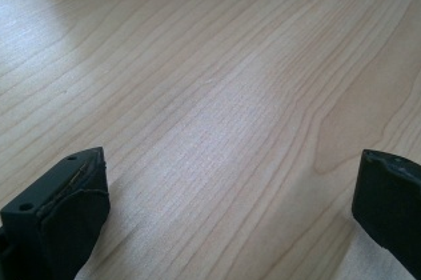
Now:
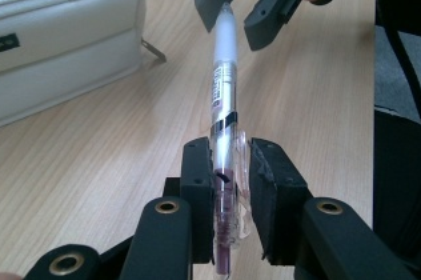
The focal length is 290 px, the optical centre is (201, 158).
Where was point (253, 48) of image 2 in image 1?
moved
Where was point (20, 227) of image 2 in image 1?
[192, 46]
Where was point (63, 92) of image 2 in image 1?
out of view
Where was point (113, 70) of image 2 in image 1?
out of view
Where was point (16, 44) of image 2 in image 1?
out of view
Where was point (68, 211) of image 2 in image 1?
[251, 46]
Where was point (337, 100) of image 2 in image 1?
out of view
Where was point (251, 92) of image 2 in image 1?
out of view
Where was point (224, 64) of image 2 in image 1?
out of view
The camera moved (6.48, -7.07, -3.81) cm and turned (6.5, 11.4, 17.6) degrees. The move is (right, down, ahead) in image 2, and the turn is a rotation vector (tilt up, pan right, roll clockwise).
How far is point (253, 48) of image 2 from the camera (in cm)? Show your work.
Match in image 1: it moved, so can't triangulate
Depth by eye: about 16.8 cm
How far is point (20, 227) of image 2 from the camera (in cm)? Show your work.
Match in image 1: (192, 46)
Lens distortion: small
Corrected for the turn = (192, 46) rotated by (-6.5, -11.4, -17.6) degrees = (106, 95)
Parallax in y = 95 - 227 = -132 px
Pixels from centre = 95 - 158 = -63 px
Depth = (focal length * move down - pixels from centre * move ahead) / parallax = (290 * (-7.07) - (-63) * (-3.81)) / (-132) = (-2050.3 - 240.03) / (-132) = -2290.33 / (-132) = 17.4 cm
